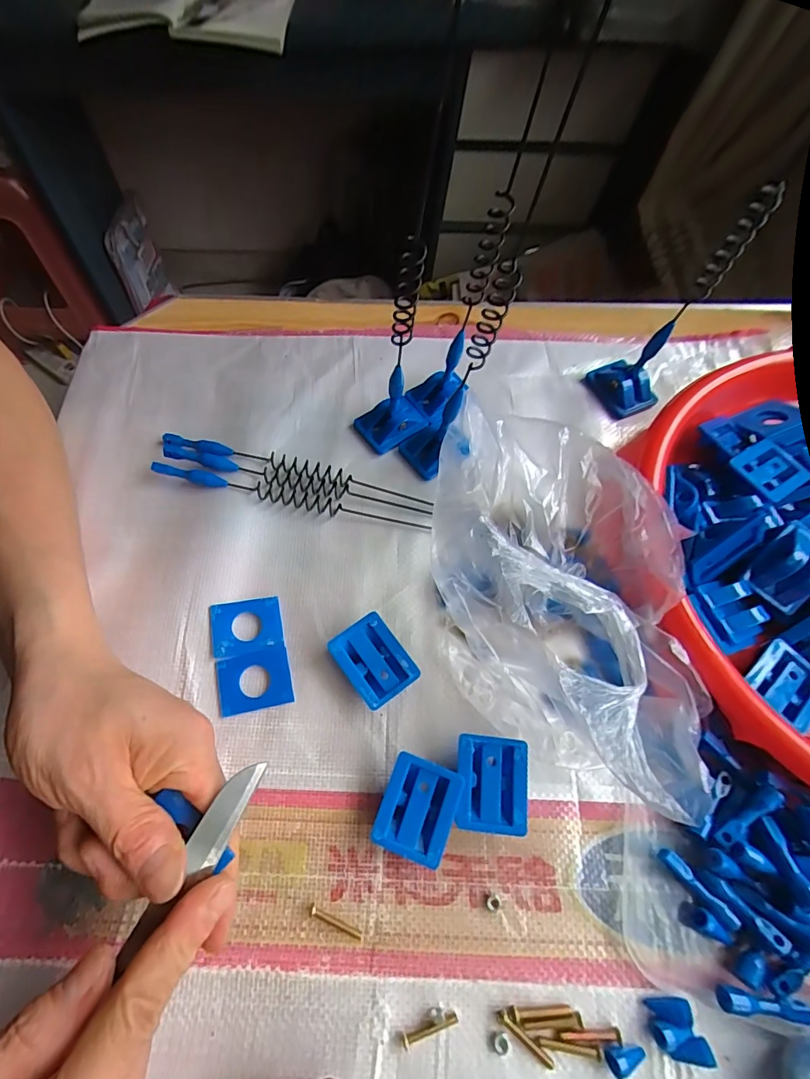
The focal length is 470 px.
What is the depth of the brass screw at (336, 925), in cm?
22.0
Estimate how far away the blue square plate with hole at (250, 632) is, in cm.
27.8
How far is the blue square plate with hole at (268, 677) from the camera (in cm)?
26.6
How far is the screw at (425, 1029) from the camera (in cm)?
20.5
